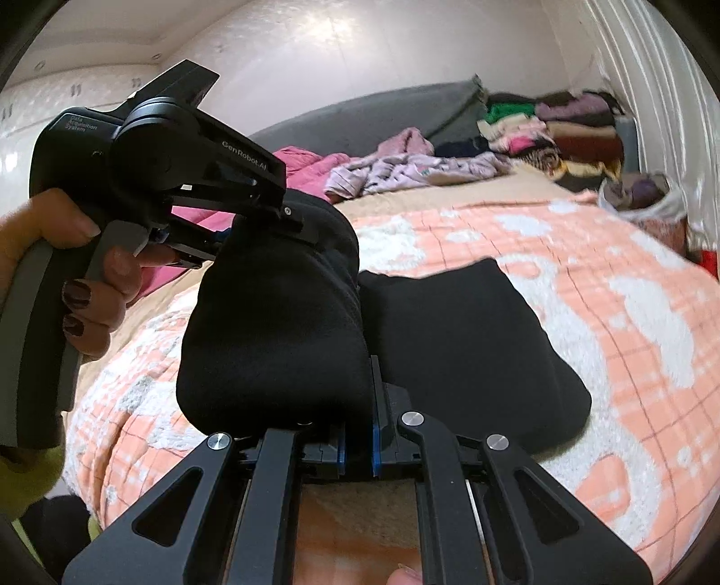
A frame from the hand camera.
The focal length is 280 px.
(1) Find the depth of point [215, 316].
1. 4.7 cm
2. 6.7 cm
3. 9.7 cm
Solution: 3.
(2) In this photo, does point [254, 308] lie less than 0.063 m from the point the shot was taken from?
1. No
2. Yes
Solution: 1.
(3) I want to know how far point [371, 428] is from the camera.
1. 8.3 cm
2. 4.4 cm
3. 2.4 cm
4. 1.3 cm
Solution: 1.
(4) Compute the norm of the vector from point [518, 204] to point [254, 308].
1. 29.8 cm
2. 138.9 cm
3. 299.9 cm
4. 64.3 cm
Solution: 4.
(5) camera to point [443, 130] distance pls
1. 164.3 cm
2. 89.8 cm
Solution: 1.
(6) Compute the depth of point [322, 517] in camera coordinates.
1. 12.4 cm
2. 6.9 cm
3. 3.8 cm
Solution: 1.
